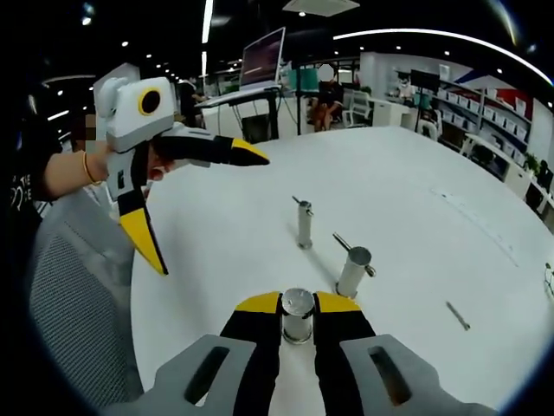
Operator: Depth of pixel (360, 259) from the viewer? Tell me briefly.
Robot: Close to 13.0 cm.
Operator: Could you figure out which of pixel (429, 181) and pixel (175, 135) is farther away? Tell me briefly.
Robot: My answer is pixel (429, 181).
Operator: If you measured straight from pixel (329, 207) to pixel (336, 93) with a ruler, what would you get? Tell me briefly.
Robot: About 211.2 cm apart.
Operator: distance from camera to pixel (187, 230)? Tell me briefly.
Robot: That's 25.6 cm.
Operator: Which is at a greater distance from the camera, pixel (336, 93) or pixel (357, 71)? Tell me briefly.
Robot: Pixel (357, 71) sits farther back.
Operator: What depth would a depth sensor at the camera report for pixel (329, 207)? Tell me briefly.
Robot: Its depth is about 28.7 cm.
